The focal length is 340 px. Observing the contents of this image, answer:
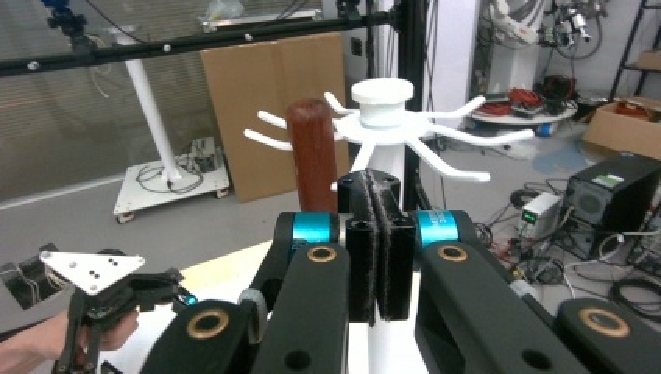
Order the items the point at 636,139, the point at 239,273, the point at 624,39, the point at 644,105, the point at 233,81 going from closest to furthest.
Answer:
the point at 239,273
the point at 233,81
the point at 636,139
the point at 644,105
the point at 624,39

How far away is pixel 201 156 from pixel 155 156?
0.52m

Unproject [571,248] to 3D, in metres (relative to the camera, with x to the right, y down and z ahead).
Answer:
(1.047, 0.273, 1.465)

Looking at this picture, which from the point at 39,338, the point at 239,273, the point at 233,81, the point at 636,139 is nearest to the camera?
the point at 39,338

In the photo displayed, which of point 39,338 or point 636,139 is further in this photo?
point 636,139

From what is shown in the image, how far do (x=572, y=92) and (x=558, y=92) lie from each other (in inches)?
5.26

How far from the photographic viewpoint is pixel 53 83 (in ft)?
6.88

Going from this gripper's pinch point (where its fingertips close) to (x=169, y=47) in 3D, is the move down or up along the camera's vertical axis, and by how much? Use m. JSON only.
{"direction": "up", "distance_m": 0.416}

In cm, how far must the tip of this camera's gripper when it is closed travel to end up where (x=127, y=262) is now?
36.8

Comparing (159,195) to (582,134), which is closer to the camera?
(159,195)

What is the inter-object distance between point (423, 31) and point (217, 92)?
1055 mm

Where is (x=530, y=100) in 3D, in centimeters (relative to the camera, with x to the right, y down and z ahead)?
(147.3, -63.0, 248.1)

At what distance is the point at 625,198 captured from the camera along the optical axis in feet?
4.31

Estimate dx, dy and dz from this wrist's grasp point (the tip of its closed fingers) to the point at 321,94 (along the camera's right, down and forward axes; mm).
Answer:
(-59, -525, 1804)

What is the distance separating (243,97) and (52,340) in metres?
1.53

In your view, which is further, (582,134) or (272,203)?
(582,134)

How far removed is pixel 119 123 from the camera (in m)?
2.33

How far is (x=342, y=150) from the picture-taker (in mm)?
2176

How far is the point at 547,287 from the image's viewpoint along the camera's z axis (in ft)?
4.41

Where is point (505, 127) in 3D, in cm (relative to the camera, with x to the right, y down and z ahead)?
(134.1, -45.2, 258.6)

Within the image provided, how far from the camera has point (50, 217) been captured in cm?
212.3

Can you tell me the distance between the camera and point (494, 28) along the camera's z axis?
94.39 inches

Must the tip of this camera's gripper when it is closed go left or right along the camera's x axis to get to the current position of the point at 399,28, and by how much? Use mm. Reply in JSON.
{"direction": "right", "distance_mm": 237}

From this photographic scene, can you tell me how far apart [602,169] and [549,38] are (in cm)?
144.8

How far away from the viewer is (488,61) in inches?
105.40

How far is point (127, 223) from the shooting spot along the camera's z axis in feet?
6.50

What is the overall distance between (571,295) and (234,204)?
1.72m
